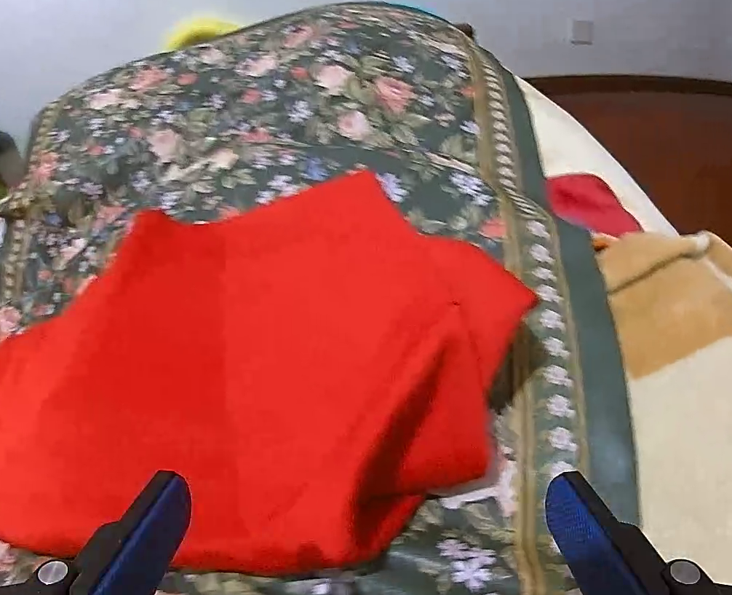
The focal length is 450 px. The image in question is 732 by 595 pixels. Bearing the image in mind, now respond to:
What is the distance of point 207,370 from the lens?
0.788ft

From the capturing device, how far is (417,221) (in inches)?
13.01

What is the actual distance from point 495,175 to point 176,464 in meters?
0.368

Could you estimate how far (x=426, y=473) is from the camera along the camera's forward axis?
0.186 metres

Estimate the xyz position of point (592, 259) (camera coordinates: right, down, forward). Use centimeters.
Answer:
(15.0, -2.9, 27.1)

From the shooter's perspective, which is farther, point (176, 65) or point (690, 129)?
point (690, 129)

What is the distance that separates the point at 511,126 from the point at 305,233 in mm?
285

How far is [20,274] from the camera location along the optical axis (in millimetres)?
513

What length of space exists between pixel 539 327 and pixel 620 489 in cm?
10.7

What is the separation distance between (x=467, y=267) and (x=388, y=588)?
0.530 feet

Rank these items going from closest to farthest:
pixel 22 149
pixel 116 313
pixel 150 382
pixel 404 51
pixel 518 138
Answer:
1. pixel 150 382
2. pixel 116 313
3. pixel 518 138
4. pixel 404 51
5. pixel 22 149

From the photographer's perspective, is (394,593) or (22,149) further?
(22,149)

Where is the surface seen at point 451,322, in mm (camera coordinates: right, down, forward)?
(41, 12, 212)

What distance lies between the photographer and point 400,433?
0.614 ft

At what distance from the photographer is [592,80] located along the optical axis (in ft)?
4.573

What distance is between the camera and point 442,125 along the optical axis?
18.33 inches

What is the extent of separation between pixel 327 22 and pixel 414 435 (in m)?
0.603

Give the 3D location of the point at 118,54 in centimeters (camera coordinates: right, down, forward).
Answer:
(-81.2, -84.7, 118.1)

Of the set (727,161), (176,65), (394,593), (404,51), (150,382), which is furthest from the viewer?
(727,161)

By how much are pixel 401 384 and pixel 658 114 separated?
168.7 centimetres

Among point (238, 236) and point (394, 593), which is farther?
point (238, 236)

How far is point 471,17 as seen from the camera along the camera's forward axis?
1.252m

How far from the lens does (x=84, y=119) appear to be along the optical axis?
1.826 ft
